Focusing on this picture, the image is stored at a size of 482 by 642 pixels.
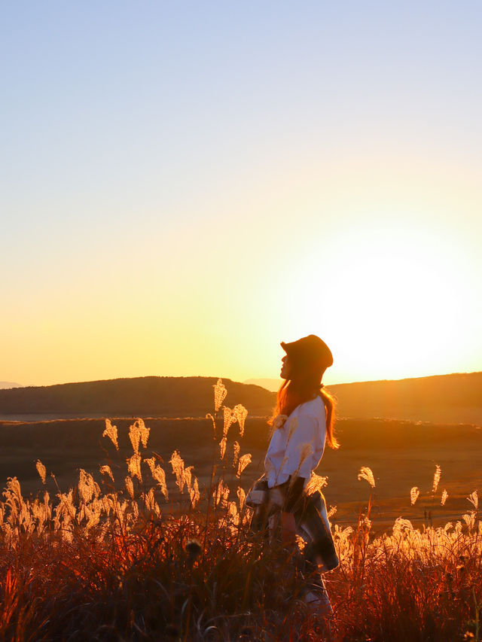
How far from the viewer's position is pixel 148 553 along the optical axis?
3.77m

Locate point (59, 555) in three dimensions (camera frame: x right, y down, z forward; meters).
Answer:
(-1.14, 1.48, 4.19)

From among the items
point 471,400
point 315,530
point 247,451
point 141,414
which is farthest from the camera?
point 471,400

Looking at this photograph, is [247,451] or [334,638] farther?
[247,451]

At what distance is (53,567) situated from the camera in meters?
4.05

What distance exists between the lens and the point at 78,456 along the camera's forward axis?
93.9 feet

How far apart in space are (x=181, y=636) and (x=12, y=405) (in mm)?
64335

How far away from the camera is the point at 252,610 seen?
354 cm

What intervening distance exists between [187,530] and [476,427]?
34.1 metres

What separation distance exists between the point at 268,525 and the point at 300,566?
1.00 feet

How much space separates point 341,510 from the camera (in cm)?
1516

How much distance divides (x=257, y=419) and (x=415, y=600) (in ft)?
99.9

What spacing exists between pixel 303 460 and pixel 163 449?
2734 cm

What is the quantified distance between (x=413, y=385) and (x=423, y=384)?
1.32 meters

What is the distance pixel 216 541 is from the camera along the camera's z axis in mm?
3814

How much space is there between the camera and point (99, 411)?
190 ft

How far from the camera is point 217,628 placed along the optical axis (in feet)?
10.1

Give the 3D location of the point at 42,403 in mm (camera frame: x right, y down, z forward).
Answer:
(-18428, 7623, 61938)

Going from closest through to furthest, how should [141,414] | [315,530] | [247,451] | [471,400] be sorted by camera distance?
1. [315,530]
2. [247,451]
3. [141,414]
4. [471,400]

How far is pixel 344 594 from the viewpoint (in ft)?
14.2

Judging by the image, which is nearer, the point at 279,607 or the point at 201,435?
the point at 279,607

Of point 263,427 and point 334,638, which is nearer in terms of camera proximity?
point 334,638

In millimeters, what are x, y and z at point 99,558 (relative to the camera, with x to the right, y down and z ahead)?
(-829, 1385, 3895)
